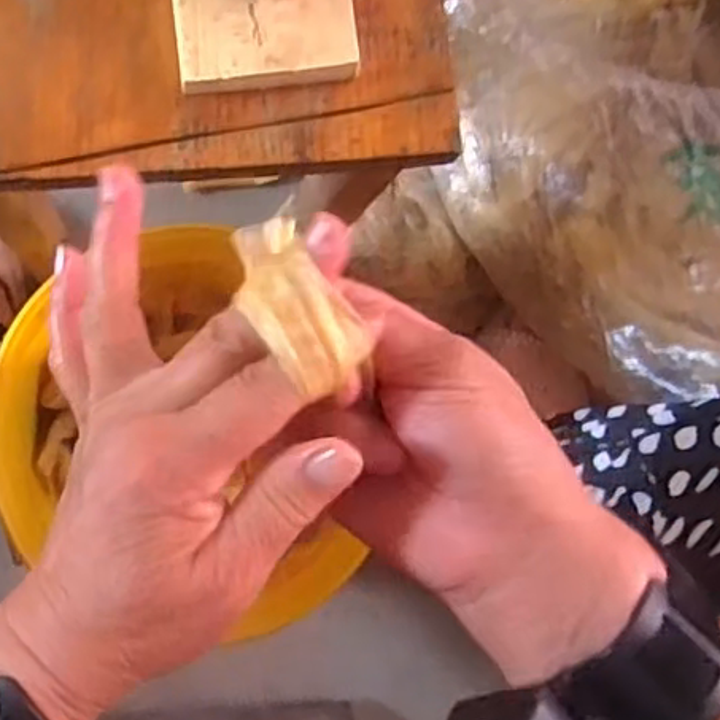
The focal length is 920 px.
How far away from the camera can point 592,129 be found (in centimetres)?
68.0

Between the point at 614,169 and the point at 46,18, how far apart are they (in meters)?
0.451

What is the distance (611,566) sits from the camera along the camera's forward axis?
30.0 centimetres

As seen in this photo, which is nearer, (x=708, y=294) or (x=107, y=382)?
(x=107, y=382)

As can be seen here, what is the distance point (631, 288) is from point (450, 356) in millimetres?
453

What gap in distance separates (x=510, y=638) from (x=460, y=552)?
0.104ft

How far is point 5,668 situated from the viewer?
26.7 cm

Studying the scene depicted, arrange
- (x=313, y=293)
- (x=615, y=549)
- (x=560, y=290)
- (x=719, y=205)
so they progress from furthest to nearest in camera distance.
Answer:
(x=560, y=290), (x=719, y=205), (x=615, y=549), (x=313, y=293)

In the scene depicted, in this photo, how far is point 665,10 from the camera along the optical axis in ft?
2.393

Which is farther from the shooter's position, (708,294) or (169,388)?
(708,294)

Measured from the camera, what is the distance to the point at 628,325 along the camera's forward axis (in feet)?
2.378

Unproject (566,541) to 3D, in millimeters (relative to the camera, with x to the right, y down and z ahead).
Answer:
(60, 54, 297)

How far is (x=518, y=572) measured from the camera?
0.300 m

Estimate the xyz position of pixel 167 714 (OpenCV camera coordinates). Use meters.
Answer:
(-0.153, 0.278, 0.724)

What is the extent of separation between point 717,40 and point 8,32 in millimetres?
578

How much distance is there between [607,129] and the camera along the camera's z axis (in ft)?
2.227

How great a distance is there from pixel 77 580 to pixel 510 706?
0.132m

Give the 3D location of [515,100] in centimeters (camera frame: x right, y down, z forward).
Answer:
(11.3, -19.4, 70.4)

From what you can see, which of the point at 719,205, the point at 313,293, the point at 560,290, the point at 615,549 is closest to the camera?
the point at 313,293

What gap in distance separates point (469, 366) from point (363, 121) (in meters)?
0.160

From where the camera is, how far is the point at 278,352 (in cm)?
26.8

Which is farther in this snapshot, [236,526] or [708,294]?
[708,294]

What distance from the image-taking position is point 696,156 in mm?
669
